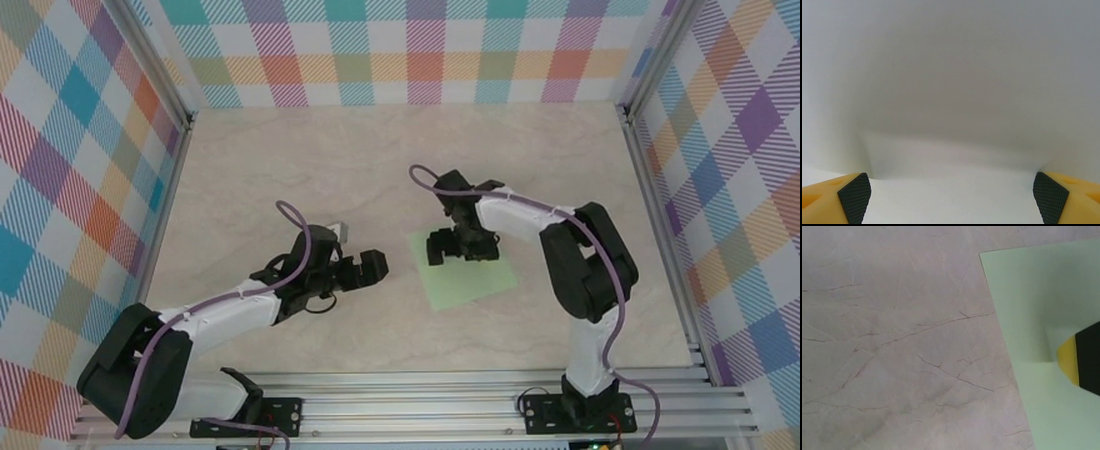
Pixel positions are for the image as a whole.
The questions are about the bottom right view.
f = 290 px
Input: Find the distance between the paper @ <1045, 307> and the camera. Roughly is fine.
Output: 236 millimeters
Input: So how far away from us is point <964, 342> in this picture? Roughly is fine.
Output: 181 millimeters
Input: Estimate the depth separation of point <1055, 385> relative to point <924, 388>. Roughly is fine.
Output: 70 millimeters
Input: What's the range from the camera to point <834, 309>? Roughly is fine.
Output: 136 millimeters
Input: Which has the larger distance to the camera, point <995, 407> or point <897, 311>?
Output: point <995, 407>
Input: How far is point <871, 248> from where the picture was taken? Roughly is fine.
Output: 153 millimeters
